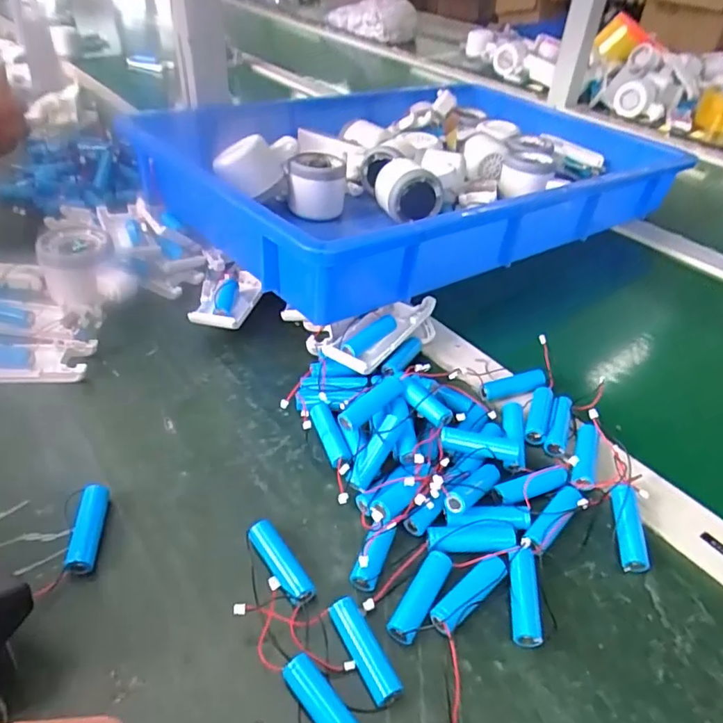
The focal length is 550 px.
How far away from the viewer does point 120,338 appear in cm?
44.5

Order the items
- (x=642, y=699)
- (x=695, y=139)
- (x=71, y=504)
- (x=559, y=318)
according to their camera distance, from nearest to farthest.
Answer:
(x=642, y=699)
(x=71, y=504)
(x=559, y=318)
(x=695, y=139)

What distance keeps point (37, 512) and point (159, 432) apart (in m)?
0.09

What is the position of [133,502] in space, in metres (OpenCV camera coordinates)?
(-0.139, 0.086, 0.335)

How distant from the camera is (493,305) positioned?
0.55 metres

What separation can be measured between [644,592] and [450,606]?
0.11m

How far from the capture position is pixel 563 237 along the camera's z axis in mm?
549

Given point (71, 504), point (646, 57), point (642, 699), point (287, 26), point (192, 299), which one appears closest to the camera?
point (642, 699)

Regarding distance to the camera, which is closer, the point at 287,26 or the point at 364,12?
the point at 364,12

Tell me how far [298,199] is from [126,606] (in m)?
0.40

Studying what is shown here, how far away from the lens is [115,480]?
13.62 inches

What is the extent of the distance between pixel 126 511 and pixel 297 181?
1.132ft

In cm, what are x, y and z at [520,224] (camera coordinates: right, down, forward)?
(13.7, -11.8, 47.5)

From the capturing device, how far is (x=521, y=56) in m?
1.10

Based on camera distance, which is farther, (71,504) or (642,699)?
(71,504)

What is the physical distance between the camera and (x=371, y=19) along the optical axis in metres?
1.28

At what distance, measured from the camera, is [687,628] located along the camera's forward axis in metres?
0.29

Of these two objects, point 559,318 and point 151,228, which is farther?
point 559,318

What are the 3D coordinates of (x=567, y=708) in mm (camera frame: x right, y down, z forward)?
(98, 165, 262)

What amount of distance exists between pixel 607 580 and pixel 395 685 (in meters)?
0.14

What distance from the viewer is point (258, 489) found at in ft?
1.14

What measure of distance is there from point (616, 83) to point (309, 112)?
67.2cm

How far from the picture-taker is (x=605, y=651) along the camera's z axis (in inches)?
11.12
